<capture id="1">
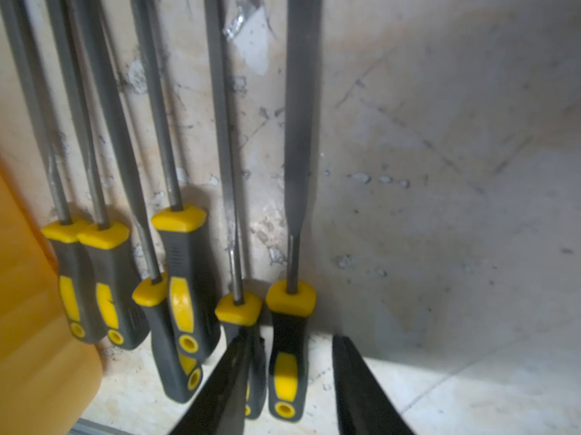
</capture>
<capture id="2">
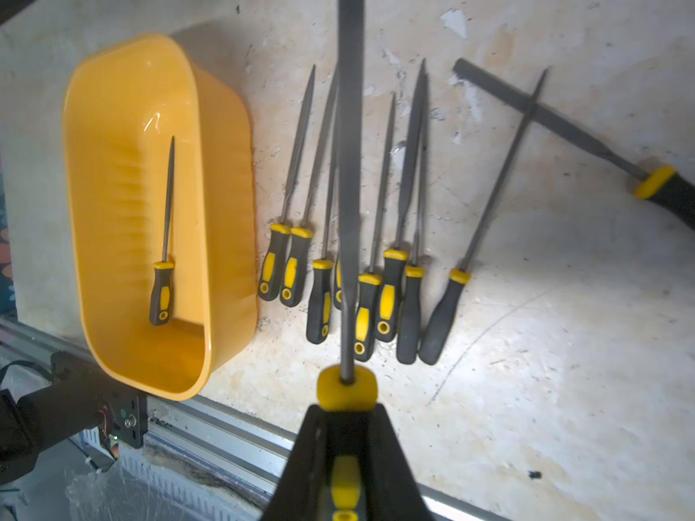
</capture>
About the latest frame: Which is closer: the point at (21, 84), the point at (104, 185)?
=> The point at (104, 185)
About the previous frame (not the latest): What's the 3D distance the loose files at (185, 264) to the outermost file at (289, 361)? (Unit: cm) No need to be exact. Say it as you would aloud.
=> Five centimetres
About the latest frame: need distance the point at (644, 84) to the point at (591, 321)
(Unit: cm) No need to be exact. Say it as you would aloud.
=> Twelve centimetres
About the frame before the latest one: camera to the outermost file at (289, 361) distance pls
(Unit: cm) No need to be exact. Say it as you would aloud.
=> Nine centimetres
